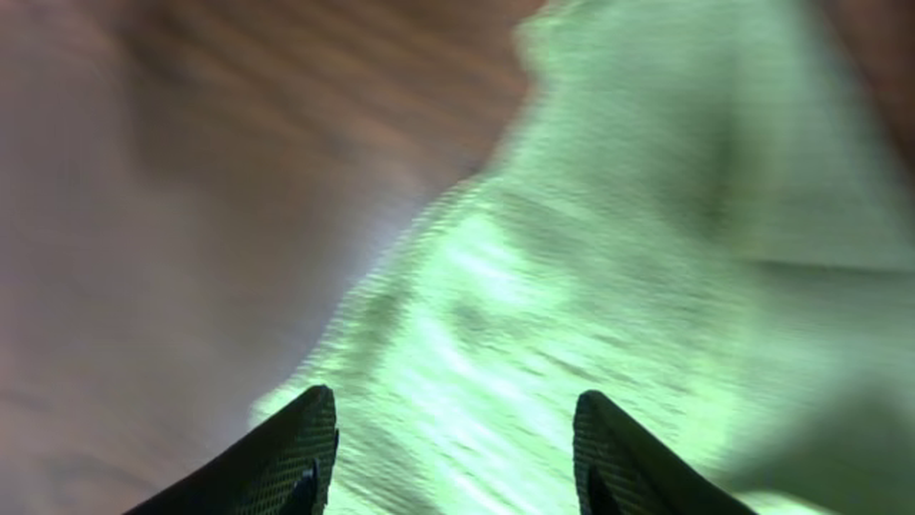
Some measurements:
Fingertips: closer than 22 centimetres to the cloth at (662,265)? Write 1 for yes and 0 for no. 1
